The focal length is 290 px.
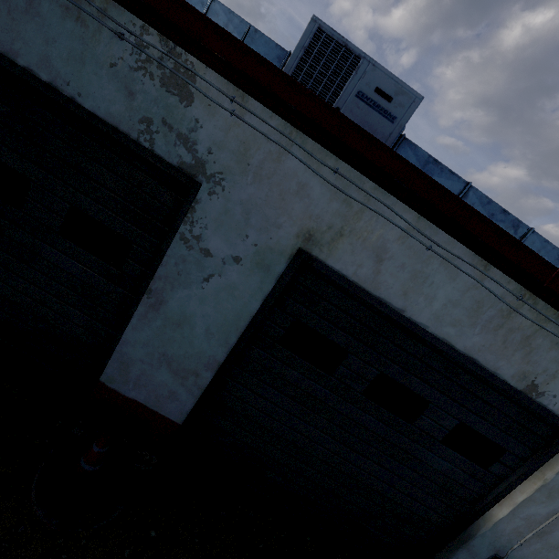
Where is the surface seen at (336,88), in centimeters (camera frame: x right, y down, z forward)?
(60, -203, 308)

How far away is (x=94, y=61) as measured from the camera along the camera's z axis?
2337 millimetres

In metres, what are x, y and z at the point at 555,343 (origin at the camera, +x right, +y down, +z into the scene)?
(2.58, 0.60, 2.69)

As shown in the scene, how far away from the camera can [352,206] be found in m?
2.49

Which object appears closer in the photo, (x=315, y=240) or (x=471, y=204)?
(x=315, y=240)

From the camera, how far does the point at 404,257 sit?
2.58m

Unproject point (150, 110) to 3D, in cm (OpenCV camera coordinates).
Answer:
(-106, -139, 240)

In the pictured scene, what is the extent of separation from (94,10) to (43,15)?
1.36 ft

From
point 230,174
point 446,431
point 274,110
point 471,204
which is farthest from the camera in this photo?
point 471,204

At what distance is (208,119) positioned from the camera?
2.39 m

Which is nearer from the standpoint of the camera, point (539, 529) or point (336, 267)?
point (336, 267)

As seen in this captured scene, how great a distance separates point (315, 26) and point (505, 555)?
6.26m

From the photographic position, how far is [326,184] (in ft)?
8.07

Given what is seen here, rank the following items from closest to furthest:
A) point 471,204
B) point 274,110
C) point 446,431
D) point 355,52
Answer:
point 274,110
point 355,52
point 446,431
point 471,204

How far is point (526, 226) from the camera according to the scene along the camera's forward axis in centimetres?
358

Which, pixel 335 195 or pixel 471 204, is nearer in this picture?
pixel 335 195

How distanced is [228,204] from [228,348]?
1.41 meters

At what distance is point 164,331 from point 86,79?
2.24 meters

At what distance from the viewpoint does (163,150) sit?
248cm

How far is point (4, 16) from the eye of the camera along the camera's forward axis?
2.30m

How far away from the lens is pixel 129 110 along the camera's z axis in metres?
2.42

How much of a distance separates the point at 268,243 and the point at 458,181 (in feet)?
8.44

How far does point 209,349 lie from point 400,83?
338 centimetres
